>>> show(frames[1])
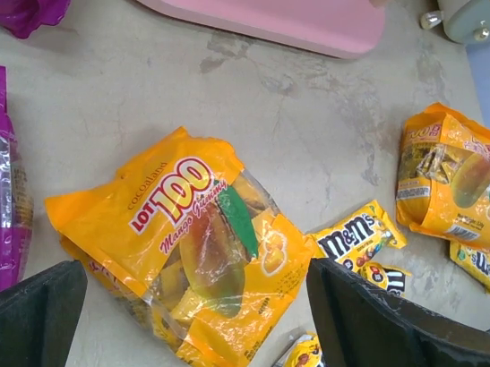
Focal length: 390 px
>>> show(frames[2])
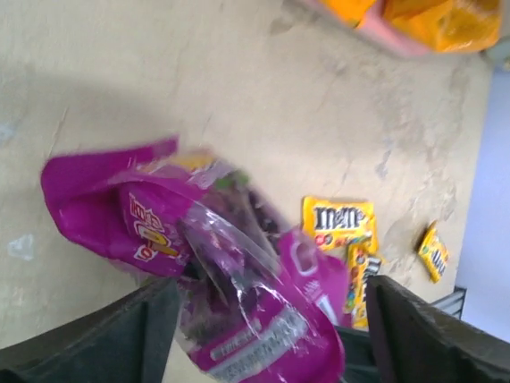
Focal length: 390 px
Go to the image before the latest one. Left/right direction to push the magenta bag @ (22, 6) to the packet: right.
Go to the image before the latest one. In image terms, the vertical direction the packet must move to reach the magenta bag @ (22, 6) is up.
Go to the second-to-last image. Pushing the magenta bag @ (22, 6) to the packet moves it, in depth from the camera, farther
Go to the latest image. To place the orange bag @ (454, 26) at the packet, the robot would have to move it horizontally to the left in the image.
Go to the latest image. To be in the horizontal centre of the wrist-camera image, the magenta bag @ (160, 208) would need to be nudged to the right.
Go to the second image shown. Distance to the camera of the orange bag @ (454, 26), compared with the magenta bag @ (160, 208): farther.
